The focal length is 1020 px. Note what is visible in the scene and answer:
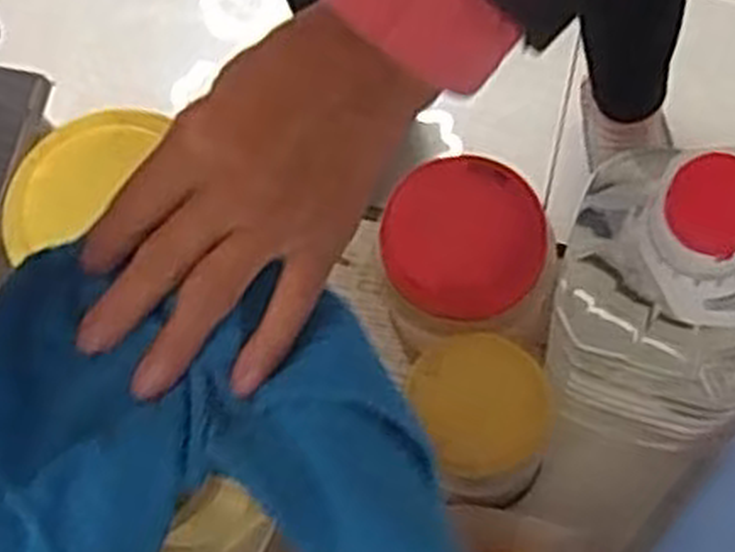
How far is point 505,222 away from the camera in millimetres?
541

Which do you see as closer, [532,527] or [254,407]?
[254,407]

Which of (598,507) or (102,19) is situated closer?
(598,507)

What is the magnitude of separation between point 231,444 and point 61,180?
25.1 centimetres

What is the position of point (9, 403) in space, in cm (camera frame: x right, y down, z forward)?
(-12.6, 4.5, 37.6)

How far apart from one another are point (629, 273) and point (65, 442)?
0.819 feet

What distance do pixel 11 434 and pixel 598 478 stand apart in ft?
1.274

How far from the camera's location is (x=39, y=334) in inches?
15.24

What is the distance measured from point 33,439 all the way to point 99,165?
0.726 feet

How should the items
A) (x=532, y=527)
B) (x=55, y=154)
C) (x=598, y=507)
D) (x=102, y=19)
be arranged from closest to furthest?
(x=532, y=527) → (x=55, y=154) → (x=598, y=507) → (x=102, y=19)

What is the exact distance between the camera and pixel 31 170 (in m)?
0.562

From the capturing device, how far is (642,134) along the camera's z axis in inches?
36.89

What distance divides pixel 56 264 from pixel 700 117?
0.801 m

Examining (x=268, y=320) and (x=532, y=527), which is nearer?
(x=268, y=320)

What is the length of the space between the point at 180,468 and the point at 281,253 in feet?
0.270

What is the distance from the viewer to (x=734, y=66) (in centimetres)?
104.7

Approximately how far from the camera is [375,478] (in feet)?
1.105

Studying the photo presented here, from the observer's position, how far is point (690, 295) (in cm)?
44.9

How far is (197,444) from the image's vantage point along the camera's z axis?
36.4 centimetres

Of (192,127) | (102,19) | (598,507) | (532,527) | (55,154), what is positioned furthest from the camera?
(102,19)

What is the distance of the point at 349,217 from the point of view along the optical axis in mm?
374

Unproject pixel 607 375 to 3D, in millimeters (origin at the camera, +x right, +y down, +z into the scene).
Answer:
(153, 63, 642)

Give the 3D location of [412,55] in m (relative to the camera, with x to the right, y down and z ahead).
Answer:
(0.015, -0.071, 0.332)
